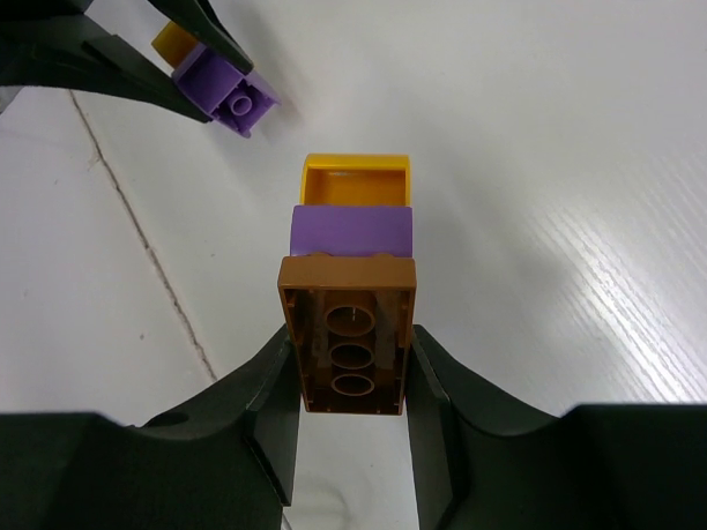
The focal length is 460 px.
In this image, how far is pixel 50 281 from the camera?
1.396ft

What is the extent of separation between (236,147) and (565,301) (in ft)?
0.84

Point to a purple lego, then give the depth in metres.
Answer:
(352, 231), 0.118 metres

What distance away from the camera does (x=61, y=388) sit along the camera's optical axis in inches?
16.41

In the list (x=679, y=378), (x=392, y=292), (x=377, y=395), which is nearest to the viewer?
(x=392, y=292)

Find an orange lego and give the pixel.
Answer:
(355, 180)

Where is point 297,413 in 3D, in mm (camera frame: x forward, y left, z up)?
(127, 16, -42)

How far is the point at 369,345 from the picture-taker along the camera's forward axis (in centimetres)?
12.3

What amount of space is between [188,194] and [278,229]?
91 millimetres

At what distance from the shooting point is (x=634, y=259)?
24.7 centimetres

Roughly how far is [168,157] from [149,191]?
0.03 meters

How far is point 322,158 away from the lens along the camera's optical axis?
0.452 feet

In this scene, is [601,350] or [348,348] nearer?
[348,348]

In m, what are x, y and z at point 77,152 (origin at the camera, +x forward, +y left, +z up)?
(0.415, 0.251, 0.102)

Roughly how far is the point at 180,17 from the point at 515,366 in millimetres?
256

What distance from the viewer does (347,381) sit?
138 mm

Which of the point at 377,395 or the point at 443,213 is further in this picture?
the point at 443,213

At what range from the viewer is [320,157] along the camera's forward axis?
13.8cm

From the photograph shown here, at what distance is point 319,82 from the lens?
324 millimetres
